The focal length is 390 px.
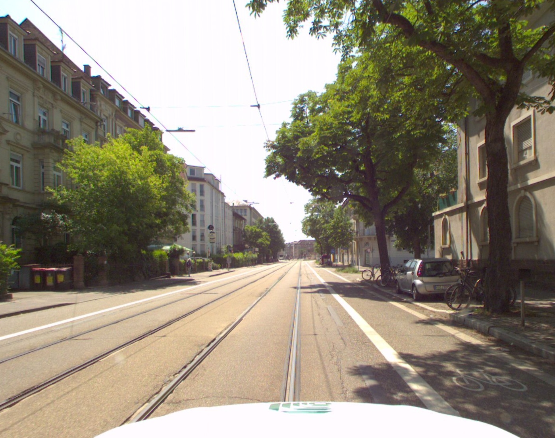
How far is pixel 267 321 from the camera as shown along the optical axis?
8.72 m

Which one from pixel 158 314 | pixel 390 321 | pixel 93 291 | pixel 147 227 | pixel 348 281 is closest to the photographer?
pixel 390 321

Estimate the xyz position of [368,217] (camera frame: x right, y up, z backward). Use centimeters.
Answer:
(605, 5, -2519)

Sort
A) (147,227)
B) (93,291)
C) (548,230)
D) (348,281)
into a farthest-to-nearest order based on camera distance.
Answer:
(147,227) → (348,281) → (93,291) → (548,230)

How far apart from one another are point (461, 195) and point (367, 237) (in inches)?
1393

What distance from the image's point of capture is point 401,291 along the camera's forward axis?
602 inches

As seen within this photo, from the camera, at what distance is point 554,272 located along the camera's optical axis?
12.9 metres

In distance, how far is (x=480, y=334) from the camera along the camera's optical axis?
23.1ft

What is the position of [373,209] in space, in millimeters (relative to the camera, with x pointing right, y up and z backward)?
(5370, 460, -21336)

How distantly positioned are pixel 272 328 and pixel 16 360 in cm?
434

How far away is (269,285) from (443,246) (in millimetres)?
11536

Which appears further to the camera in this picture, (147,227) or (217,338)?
(147,227)

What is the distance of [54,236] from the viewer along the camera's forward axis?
2760cm

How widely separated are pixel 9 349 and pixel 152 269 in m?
23.6

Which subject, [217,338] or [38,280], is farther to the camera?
[38,280]

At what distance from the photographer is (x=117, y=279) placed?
2405 centimetres

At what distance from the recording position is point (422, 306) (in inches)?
445

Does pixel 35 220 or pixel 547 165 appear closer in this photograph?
pixel 547 165

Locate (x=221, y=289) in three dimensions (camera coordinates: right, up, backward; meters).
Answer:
(-2.59, -3.32, -17.97)

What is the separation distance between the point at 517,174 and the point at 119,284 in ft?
68.0

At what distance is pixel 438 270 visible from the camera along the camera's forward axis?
12.7 meters

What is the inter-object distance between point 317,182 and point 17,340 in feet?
54.5

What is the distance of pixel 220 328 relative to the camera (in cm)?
810
